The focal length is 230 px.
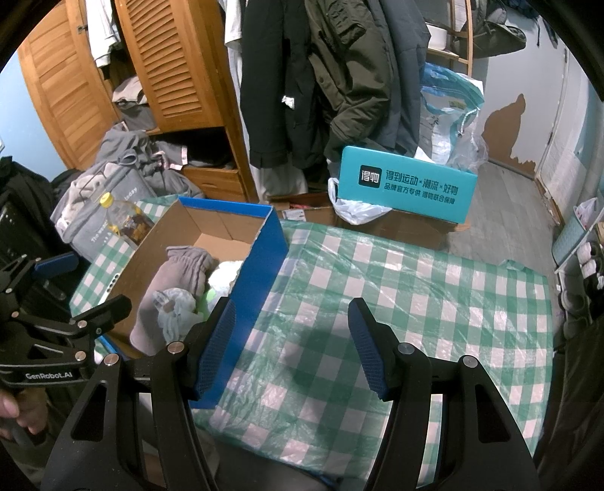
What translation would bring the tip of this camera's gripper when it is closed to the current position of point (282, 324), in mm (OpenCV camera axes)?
(-16, 86, 212)

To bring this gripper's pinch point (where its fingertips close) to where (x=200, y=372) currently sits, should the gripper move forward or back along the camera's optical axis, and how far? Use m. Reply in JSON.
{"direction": "back", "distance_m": 0.061}

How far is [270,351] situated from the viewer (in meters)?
0.319

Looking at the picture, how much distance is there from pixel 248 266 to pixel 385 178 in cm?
38.6

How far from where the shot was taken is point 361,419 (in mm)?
245

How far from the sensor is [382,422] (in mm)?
237

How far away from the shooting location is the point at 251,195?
1.002m

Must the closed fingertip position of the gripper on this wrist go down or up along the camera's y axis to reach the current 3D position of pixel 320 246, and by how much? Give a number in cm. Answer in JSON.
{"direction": "up", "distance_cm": 3.3}

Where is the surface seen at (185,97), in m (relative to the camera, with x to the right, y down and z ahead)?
(-0.388, -0.529, 0.654)

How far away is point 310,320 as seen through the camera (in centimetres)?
34.6

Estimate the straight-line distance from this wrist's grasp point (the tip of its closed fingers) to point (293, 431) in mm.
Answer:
245

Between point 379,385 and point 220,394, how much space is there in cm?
29.9

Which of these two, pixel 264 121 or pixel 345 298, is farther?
pixel 264 121

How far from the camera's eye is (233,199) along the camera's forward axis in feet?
3.336

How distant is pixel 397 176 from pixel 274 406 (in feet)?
1.683

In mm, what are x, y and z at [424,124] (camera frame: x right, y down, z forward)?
(311, -282, 429)

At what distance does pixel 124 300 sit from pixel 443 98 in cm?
65.6

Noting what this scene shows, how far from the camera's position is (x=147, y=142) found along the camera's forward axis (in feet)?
2.671

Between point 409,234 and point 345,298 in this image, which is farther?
point 409,234

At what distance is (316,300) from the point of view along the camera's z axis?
0.366 meters

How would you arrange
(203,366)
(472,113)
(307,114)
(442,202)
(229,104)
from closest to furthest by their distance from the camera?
(203,366) < (472,113) < (442,202) < (307,114) < (229,104)

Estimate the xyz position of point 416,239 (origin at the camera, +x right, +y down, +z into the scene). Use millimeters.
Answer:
(357, -13, 604)

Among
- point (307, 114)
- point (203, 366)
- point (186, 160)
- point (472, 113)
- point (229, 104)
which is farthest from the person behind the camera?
point (186, 160)

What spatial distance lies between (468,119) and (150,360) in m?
0.598

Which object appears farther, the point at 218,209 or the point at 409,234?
the point at 409,234

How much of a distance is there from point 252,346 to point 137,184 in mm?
650

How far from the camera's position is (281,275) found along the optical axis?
395 millimetres
